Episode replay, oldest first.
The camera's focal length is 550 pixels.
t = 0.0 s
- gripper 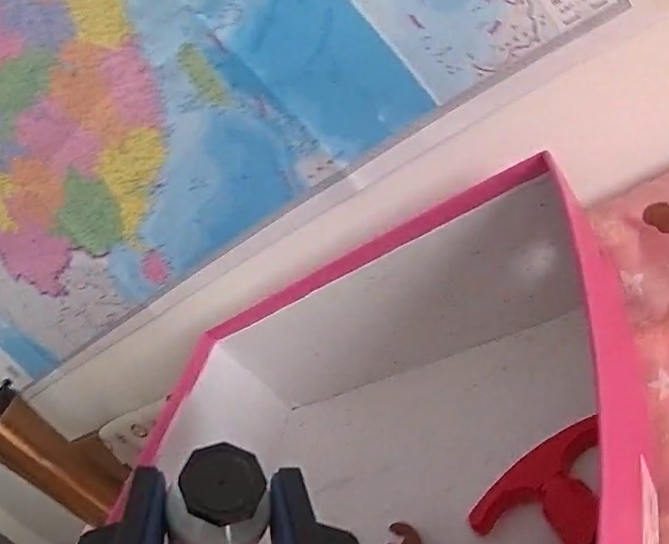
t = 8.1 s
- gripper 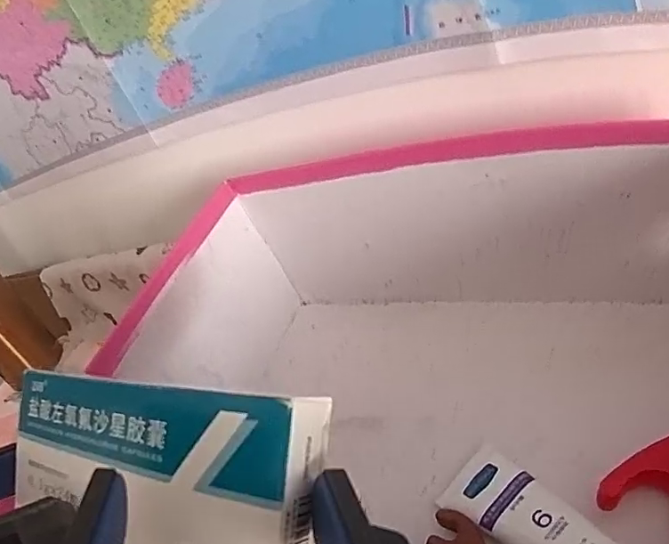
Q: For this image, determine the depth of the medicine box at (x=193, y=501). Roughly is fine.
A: 115 mm
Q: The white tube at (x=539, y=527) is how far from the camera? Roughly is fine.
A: 184 mm
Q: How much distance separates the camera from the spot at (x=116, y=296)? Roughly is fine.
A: 461 mm
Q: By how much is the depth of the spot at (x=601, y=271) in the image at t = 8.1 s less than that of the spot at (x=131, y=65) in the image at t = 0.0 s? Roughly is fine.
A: 70 mm
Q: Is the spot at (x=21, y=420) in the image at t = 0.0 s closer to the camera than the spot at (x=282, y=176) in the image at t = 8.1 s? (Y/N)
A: N
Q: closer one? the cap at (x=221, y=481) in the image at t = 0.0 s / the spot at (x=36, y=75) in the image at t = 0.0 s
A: the cap at (x=221, y=481) in the image at t = 0.0 s
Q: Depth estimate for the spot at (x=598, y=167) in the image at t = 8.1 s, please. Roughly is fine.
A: 228 mm
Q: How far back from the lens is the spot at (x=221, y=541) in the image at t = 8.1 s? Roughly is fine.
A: 108 mm
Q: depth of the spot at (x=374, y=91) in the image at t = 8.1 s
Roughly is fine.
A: 290 mm
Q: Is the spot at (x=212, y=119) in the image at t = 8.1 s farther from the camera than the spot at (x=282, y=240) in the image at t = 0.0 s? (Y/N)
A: N
